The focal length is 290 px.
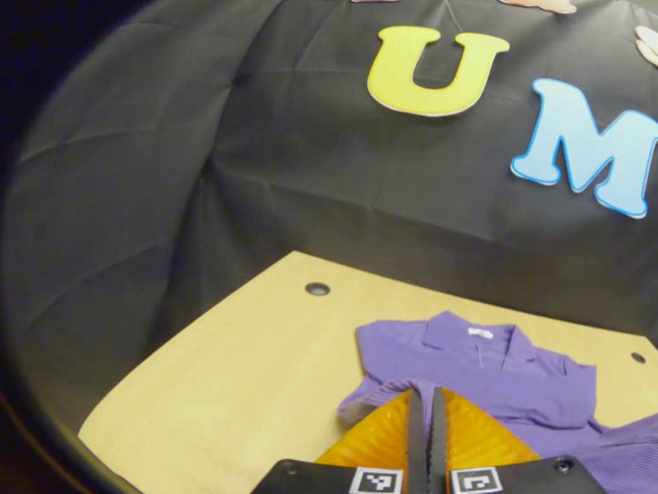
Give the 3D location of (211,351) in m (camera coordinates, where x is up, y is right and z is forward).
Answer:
(-0.191, -0.217, 0.437)

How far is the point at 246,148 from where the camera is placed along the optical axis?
0.89 metres

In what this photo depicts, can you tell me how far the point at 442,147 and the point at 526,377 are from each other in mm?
614

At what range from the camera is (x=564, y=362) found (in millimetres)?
394

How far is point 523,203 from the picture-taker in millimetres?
562

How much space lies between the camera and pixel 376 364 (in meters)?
0.42

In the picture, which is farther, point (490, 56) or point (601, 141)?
point (490, 56)

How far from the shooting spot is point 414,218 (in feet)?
2.31

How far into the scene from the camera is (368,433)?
0.10 m

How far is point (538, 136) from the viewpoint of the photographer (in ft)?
1.64

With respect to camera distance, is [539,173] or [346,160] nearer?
[539,173]

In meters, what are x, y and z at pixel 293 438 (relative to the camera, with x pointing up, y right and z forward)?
(-0.268, -0.071, 0.289)

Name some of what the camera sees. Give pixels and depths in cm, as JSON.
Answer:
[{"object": "wooden desk", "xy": [247, 380], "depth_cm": 38.6}]

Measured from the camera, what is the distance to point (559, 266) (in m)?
0.56

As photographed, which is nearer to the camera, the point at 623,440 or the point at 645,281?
the point at 623,440

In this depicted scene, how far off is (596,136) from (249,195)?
1034mm

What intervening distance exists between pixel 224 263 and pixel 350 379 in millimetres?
839

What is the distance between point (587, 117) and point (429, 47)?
0.48 meters
